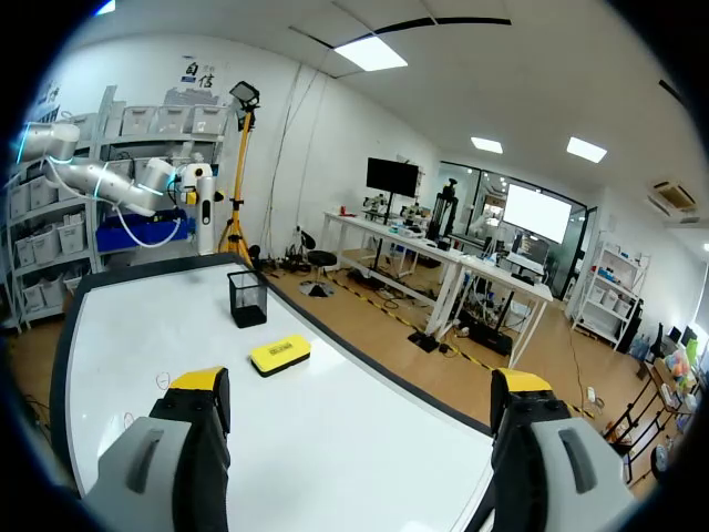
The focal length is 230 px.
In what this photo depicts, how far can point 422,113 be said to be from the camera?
3246 millimetres

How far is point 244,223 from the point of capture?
2.375 metres

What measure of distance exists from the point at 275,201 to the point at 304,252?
82.2 centimetres

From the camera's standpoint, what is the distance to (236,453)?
0.196 metres

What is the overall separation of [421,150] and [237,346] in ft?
17.317

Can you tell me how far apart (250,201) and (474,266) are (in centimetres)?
233.4

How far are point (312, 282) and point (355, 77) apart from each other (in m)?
2.805

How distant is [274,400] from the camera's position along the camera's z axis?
0.299 meters

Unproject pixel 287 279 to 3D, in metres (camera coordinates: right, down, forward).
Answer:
(-0.813, 0.094, 2.522)

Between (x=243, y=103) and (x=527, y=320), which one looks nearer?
(x=243, y=103)

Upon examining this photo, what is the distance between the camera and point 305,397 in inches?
12.64

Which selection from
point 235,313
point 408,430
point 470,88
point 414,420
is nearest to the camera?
point 408,430

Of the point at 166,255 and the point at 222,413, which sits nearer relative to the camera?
the point at 222,413

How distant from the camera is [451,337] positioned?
6.549ft

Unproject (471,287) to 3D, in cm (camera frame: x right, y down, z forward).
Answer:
(135.3, 19.7, 262.1)

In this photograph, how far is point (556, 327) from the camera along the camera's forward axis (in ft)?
8.350

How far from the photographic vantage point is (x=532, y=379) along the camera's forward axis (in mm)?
70

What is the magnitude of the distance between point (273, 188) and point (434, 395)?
2625 mm

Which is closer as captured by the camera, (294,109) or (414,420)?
(414,420)

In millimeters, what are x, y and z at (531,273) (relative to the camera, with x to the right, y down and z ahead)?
(1422, 15, 1569)

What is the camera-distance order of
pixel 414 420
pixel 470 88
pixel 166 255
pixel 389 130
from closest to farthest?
pixel 414 420
pixel 166 255
pixel 470 88
pixel 389 130

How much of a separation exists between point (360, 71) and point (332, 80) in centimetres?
47.4

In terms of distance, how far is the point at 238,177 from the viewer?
1.644 m
